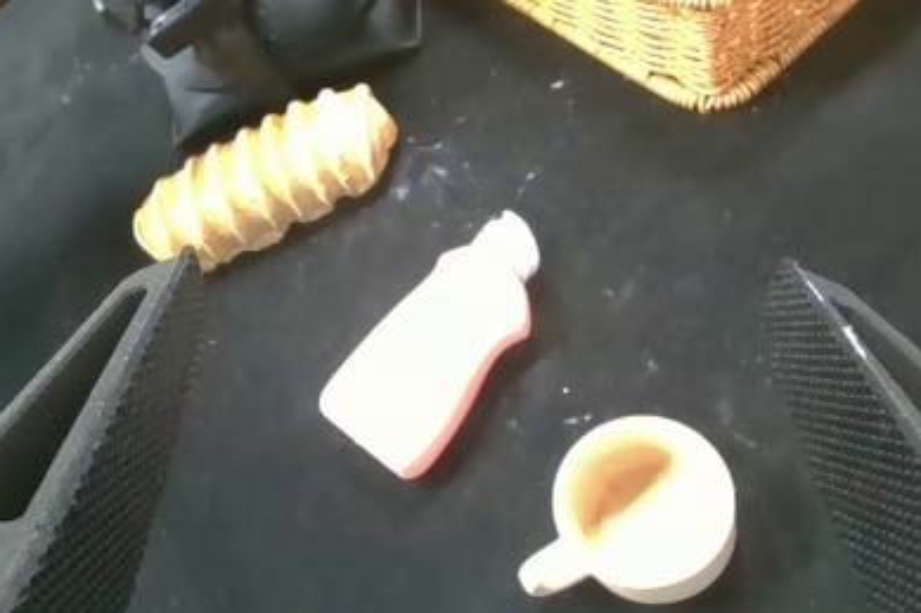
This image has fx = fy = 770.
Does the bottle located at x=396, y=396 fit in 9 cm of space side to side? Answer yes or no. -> yes
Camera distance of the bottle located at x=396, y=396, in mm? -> 305 mm
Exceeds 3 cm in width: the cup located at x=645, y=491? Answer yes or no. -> yes
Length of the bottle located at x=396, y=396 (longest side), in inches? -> 4.5 in
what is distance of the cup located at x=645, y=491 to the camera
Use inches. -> 10.8 in
